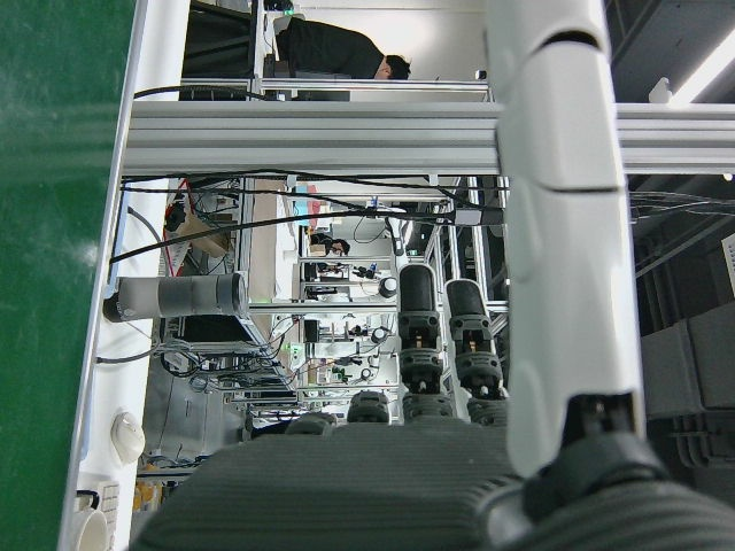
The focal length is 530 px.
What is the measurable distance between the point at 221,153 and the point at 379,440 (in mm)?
412

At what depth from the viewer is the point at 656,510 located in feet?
0.230

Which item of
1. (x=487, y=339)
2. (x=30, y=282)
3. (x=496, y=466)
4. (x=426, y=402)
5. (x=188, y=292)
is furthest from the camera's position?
(x=188, y=292)

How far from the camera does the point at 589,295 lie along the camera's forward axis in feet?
0.258

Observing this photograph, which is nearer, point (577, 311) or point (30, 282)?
point (577, 311)

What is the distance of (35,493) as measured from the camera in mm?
215

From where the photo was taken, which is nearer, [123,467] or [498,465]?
[498,465]

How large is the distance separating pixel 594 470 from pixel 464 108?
462mm

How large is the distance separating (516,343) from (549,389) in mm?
10

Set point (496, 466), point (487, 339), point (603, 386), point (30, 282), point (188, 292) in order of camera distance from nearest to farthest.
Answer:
point (603, 386)
point (496, 466)
point (30, 282)
point (487, 339)
point (188, 292)

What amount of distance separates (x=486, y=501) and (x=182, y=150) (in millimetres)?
450

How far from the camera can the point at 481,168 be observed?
492 mm

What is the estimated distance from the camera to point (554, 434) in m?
0.080

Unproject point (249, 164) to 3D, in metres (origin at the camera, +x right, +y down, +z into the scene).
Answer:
(-0.107, -0.103, 0.476)

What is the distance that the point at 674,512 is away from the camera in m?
0.070

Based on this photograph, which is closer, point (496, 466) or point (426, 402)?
point (496, 466)

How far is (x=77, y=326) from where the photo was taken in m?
0.254

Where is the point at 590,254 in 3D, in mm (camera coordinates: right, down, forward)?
(33, -4, 79)

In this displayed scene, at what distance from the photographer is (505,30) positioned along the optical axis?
0.359 feet

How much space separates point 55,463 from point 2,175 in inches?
4.90

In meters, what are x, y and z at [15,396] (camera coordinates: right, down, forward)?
(-0.135, 0.045, 0.202)

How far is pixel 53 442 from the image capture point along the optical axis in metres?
0.230

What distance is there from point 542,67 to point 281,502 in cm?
8.4
